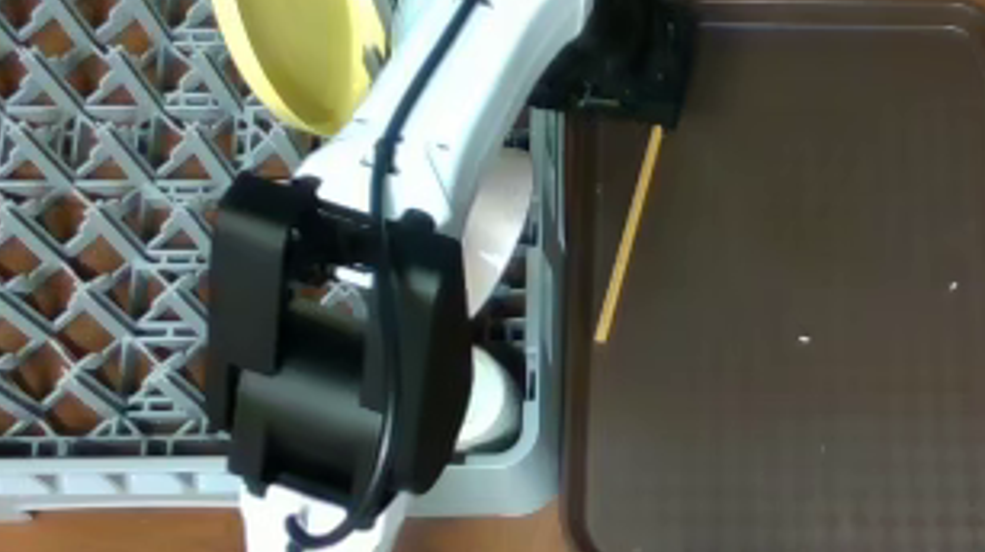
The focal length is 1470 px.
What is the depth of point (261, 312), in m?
0.556
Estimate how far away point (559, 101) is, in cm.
86.4
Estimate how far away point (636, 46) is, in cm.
80.4
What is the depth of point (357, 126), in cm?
57.5
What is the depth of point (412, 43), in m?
0.601
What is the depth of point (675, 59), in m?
0.826
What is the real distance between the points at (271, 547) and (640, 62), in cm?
35.0
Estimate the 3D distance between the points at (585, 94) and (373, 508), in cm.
33.2
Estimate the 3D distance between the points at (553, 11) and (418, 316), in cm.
17.0
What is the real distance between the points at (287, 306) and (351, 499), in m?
0.084
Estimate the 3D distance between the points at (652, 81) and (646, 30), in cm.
3.1
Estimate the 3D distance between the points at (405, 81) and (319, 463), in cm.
15.7
